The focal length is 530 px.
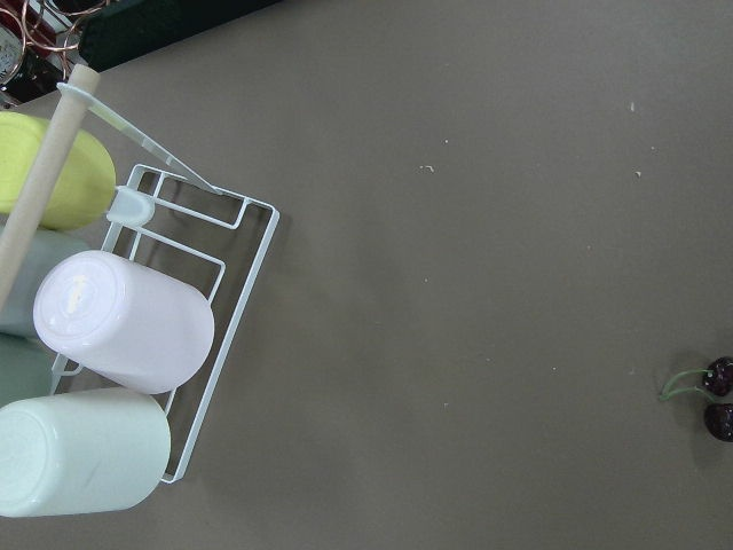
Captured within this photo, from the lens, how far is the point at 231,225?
0.44 m

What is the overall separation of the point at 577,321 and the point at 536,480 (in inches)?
4.70

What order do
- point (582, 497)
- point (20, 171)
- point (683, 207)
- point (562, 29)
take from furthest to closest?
point (562, 29) > point (683, 207) > point (582, 497) > point (20, 171)

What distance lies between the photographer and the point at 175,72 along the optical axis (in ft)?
1.56

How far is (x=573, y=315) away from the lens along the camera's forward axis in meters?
0.40

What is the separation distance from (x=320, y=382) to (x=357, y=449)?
58 millimetres

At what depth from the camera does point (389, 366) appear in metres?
0.41

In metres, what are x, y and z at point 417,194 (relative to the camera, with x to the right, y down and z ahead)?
(0.041, -0.067, 0.428)

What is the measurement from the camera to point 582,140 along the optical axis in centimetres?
41.9

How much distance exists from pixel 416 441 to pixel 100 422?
0.706ft

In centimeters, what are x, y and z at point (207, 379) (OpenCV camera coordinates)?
(-12.6, 8.1, 42.2)

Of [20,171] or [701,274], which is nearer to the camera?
[20,171]

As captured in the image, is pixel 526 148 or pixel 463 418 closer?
pixel 463 418

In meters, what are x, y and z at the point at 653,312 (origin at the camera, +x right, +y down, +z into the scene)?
(0.210, 0.025, 0.391)

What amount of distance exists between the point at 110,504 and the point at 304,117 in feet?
1.04

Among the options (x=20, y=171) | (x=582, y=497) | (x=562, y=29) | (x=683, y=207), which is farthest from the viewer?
(x=562, y=29)

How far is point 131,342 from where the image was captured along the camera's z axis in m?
0.28

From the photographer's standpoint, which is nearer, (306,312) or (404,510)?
(404,510)

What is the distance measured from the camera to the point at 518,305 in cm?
40.4

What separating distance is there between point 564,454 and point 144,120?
1.439ft

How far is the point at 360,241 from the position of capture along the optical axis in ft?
1.40

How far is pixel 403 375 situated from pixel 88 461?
0.22 m

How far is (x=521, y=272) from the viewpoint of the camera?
1.339 feet
